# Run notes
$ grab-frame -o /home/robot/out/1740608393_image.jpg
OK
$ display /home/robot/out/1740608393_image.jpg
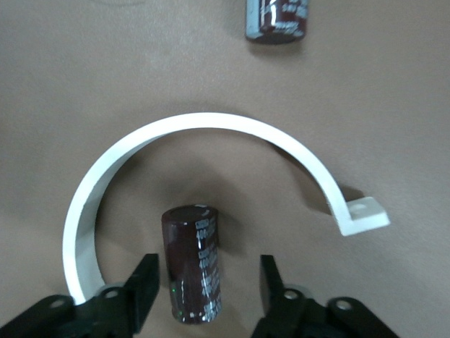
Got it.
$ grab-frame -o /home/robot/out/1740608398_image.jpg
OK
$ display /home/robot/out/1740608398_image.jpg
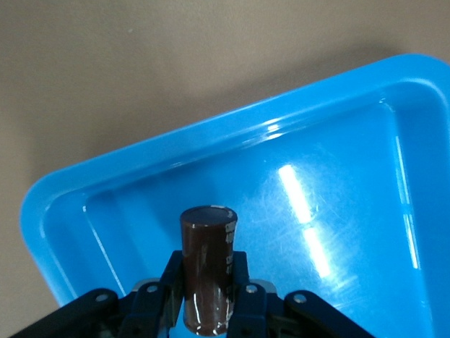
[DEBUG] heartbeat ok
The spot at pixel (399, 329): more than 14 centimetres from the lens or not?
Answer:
Yes.
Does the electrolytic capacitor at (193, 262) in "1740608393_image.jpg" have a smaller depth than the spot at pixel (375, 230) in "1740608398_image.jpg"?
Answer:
Yes.
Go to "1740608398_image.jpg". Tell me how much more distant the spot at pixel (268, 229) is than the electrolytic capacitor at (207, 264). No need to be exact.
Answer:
Approx. 6 centimetres.
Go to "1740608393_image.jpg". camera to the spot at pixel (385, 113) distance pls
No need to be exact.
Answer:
Approx. 16 centimetres.
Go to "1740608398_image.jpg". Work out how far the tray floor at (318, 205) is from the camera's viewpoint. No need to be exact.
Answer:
Approx. 19 centimetres.
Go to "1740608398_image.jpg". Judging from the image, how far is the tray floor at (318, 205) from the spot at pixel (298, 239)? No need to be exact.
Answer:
Approx. 3 centimetres.
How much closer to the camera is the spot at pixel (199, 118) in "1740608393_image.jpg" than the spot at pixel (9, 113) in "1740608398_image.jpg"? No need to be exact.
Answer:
3 centimetres.
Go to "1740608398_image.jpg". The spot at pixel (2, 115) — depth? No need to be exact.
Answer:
Approx. 18 centimetres.
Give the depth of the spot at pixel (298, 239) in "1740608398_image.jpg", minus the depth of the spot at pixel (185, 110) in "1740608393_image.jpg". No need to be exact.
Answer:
4 centimetres.
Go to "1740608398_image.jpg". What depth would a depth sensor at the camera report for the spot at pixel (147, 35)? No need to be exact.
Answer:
Approx. 17 centimetres.
